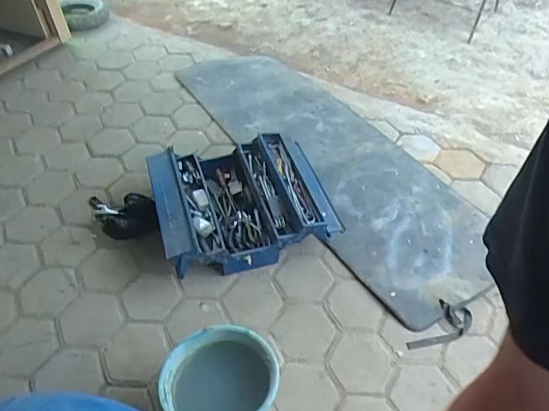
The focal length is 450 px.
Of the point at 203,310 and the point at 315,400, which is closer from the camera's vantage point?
the point at 315,400

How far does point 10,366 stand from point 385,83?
6.751 ft

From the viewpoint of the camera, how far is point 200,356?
1220 millimetres

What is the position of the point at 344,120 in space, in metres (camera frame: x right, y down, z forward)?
(0.320, -0.386, 2.067)

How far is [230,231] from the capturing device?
5.366ft

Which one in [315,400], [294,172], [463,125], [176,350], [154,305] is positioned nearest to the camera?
[176,350]

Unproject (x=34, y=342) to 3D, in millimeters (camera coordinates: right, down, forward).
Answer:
(-726, 415, 1374)

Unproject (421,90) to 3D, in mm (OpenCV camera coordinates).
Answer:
(751, -587, 2311)

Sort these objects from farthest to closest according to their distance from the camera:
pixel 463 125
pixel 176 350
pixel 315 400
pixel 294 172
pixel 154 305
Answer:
pixel 463 125
pixel 294 172
pixel 154 305
pixel 315 400
pixel 176 350

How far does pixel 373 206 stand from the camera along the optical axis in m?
1.783

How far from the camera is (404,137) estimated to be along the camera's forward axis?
205.3cm

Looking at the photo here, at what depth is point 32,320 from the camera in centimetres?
142.6

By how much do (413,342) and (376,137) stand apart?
946 mm

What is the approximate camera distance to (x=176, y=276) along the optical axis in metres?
1.507

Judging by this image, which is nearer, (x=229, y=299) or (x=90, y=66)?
(x=229, y=299)

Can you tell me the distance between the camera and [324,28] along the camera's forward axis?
2685 mm

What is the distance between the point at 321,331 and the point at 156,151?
1.062 metres

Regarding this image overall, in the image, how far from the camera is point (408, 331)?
144.4 cm

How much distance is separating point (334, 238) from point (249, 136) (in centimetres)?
68.2

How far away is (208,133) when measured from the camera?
2.033 metres

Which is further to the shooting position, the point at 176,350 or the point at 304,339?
the point at 304,339

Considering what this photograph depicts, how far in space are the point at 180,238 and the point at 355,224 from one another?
65.8 centimetres

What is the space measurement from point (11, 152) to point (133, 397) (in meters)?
1.191
